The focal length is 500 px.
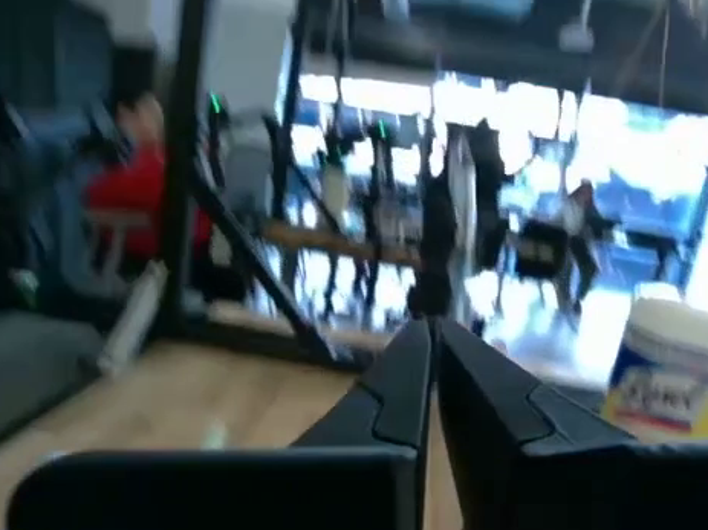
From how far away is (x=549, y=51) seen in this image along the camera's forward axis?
12.707 feet

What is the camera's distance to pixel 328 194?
1890 millimetres

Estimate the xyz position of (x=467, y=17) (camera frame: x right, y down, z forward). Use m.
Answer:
(0.903, -1.973, 3.879)

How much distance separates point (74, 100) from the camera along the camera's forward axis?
3122 millimetres

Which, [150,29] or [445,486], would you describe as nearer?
[445,486]

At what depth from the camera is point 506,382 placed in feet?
0.245

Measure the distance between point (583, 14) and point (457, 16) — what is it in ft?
3.257

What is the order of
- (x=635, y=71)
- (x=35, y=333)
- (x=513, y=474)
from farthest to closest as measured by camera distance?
(x=635, y=71) → (x=35, y=333) → (x=513, y=474)

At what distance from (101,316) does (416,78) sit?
375.7cm

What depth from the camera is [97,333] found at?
69.8cm

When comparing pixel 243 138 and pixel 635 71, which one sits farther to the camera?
pixel 635 71

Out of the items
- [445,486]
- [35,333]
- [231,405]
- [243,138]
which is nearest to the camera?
[445,486]

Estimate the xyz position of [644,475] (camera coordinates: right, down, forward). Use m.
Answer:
(0.022, 0.016, 0.036)

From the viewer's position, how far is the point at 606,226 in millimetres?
3951

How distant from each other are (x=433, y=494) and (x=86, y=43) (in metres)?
3.602

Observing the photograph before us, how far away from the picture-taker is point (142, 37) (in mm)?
3677

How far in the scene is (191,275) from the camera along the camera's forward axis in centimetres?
71.5

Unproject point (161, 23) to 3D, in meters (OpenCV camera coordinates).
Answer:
(-1.371, -1.730, 3.651)

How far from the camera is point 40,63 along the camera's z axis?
111.99 inches

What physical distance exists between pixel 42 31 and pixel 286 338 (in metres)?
3.007

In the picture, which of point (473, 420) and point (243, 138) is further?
point (243, 138)

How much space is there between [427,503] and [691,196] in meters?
4.590

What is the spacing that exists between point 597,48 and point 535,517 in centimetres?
459.2
